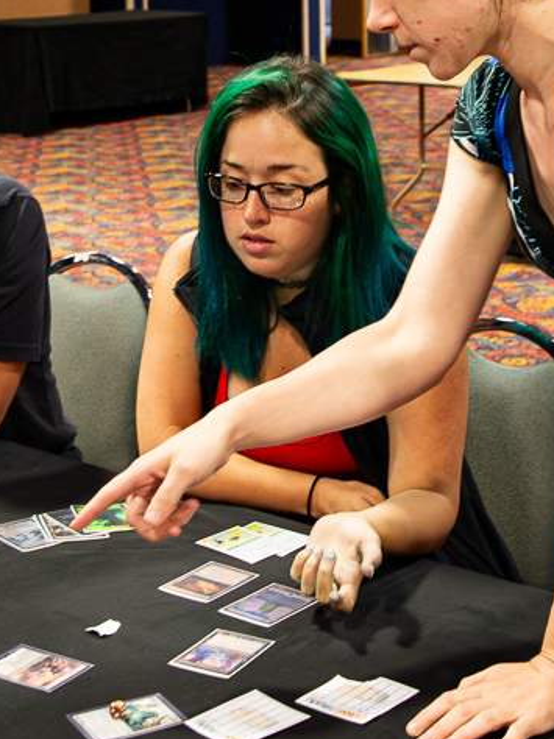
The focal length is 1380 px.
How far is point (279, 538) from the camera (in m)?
1.796
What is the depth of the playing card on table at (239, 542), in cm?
178.9
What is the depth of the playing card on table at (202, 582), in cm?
167.1
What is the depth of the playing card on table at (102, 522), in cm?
188.2
